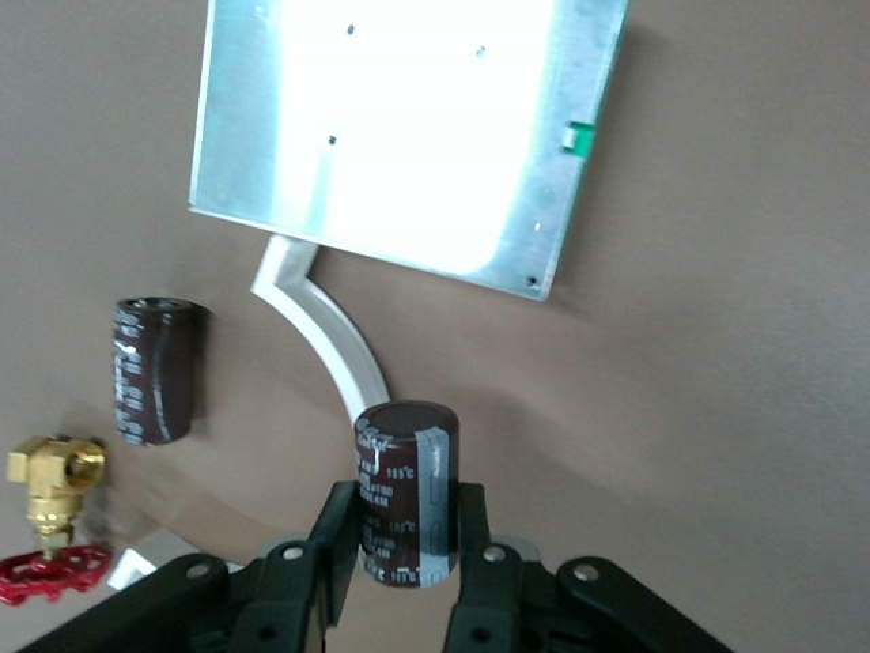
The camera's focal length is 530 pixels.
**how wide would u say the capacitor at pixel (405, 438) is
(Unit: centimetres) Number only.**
2.8

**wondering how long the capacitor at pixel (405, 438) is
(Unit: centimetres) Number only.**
5.3

